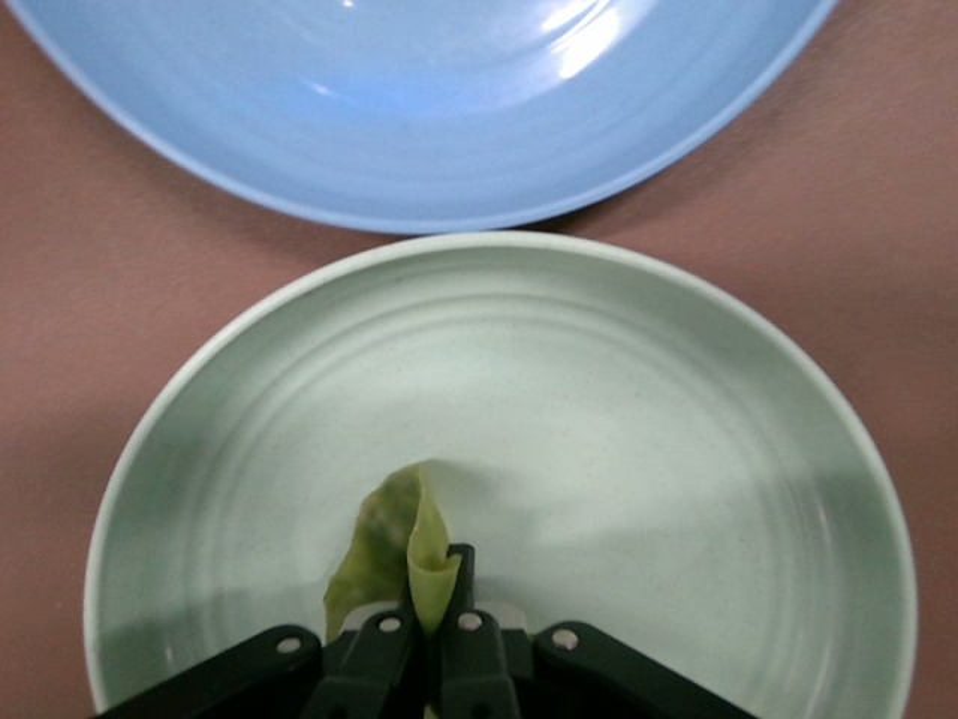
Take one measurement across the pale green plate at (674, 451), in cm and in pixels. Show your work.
Physical size ≈ 17.7 cm
Opposite edges: (116, 469), (890, 479)
Size in the image = √((890 - 116)² + (479 - 469)²) = 774 px
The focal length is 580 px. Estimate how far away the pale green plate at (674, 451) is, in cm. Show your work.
Distance = focal length × physical size / size in the image = 580 × 17.7 / 774 = 13.3 cm
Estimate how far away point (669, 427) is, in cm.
14.4
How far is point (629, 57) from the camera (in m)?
0.13
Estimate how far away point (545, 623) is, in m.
0.16
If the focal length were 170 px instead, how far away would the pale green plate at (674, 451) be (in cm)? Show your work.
Distance = focal length × physical size / size in the image = 170 × 17.7 / 774 = 3.9 cm
